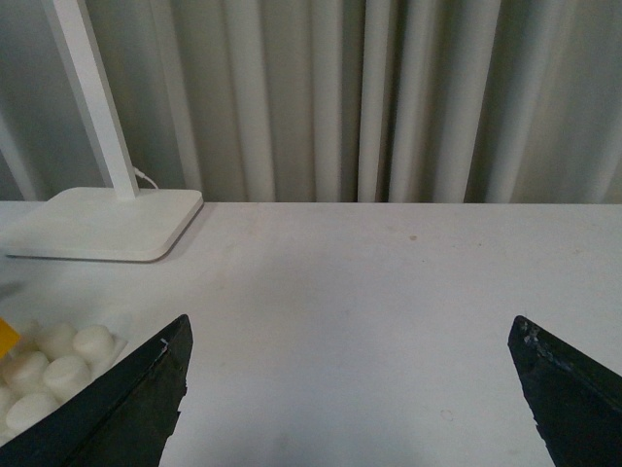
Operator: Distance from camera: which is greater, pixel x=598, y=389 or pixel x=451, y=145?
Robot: pixel x=451, y=145
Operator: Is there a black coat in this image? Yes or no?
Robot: No
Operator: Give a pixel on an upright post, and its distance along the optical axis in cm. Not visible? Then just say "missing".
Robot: x=107, y=223, 48.6 cm
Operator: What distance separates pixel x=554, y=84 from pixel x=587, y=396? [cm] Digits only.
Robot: 53.3
